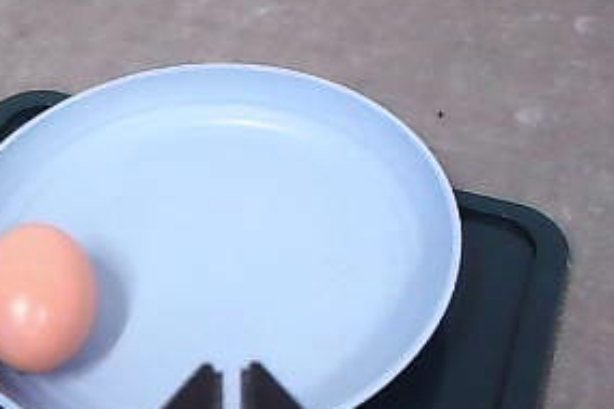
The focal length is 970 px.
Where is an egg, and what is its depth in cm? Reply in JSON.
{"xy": [33, 280], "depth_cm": 33.9}
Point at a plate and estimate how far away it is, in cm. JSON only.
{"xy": [259, 216], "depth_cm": 40.2}
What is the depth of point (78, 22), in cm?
53.1
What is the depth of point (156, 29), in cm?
52.3
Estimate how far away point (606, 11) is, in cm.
51.9
